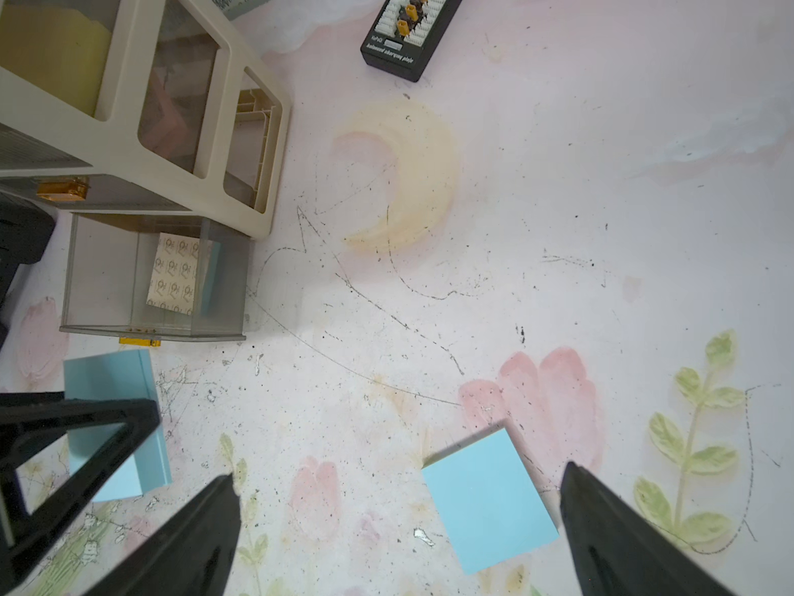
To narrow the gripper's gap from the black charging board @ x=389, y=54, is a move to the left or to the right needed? left
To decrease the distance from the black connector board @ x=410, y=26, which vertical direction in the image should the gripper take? up
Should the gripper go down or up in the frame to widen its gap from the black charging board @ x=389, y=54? down
